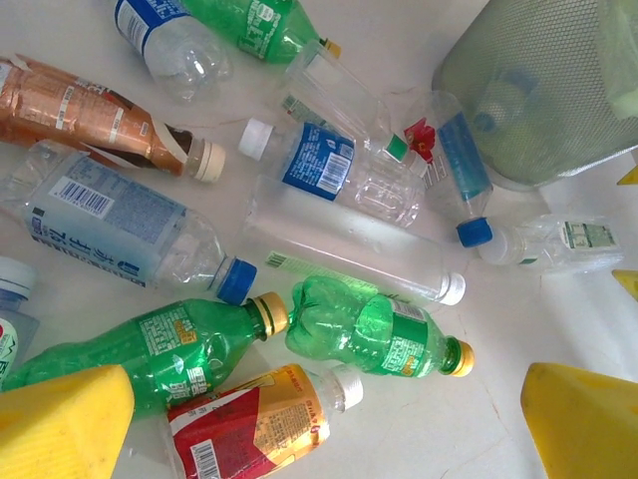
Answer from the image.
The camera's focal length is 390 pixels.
<question>Sweeping the crumpled green bottle near (375, 334) farther from the red-and-orange-labelled bottle near (249, 424): fingers go on which side of the crumpled green bottle near (375, 334), left or right, in the camera view?</question>
<answer>left</answer>
<question>Sweeping right in the camera image, does the gripper travel toward or away from the brown-labelled bottle near (80, 115)?</question>
<answer>away from</answer>
<question>Cutting the photo along a vertical line between the crumpled green bottle near (375, 334) and the red-and-orange-labelled bottle near (249, 424), which half, left or right, would the red-and-orange-labelled bottle near (249, 424) end up in?</question>
<answer>left</answer>
<question>Is the gripper's horizontal pixel coordinate smaller or larger than the brown-labelled bottle near (80, 115)'s, when x is measured from the right edge of the camera image?</question>
<answer>smaller</answer>
<question>Pulling a blind down over this picture from the top, which disappears first: the crumpled green bottle near (375, 334) or the brown-labelled bottle near (80, 115)?</question>
<answer>the brown-labelled bottle</answer>
<question>Turn the image upside down: which of the brown-labelled bottle near (80, 115) or the red-and-orange-labelled bottle near (249, 424) would now appear higher?</question>
<answer>the red-and-orange-labelled bottle</answer>
